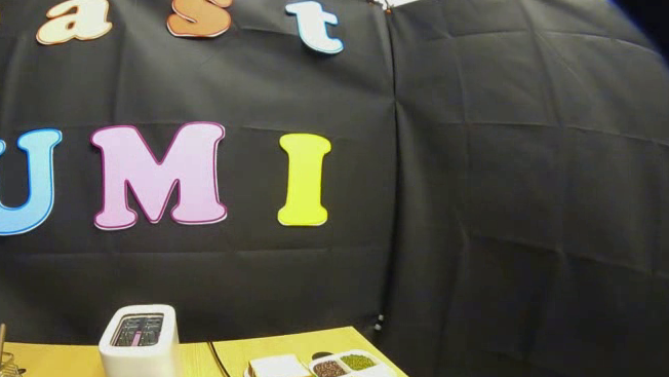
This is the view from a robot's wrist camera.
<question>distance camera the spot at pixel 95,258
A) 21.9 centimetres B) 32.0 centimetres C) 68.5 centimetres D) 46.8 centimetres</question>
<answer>C) 68.5 centimetres</answer>
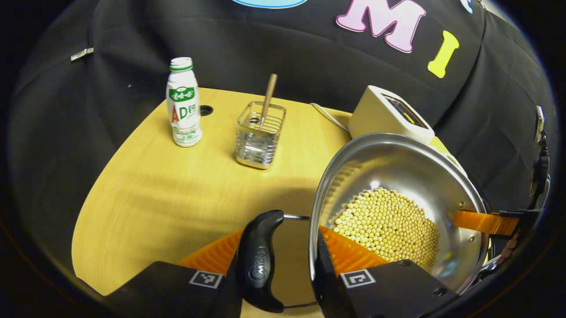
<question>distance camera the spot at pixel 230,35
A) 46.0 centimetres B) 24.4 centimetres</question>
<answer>A) 46.0 centimetres</answer>
